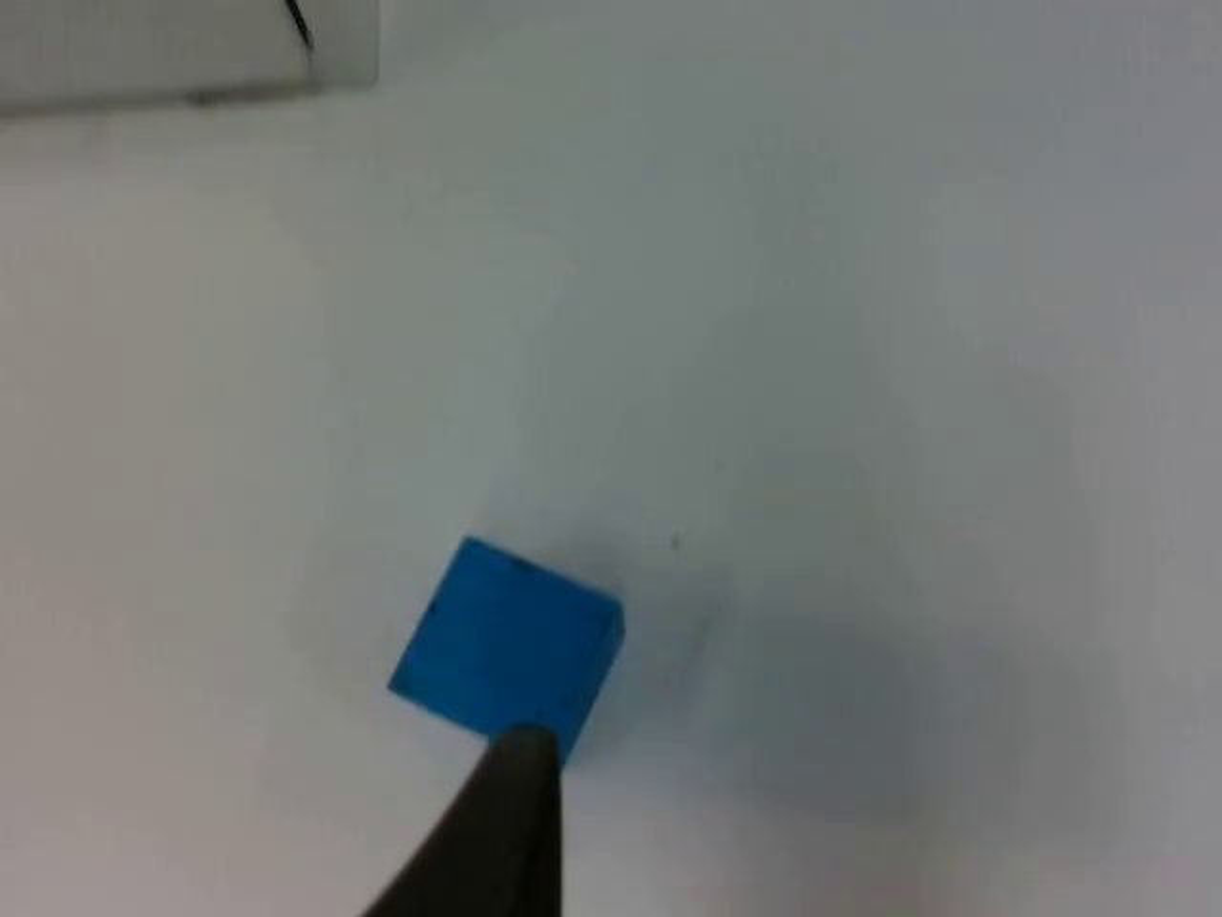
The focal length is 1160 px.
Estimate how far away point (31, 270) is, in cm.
43.2
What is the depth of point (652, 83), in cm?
44.1
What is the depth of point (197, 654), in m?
0.380
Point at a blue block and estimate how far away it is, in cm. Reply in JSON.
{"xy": [516, 644], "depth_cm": 32.3}
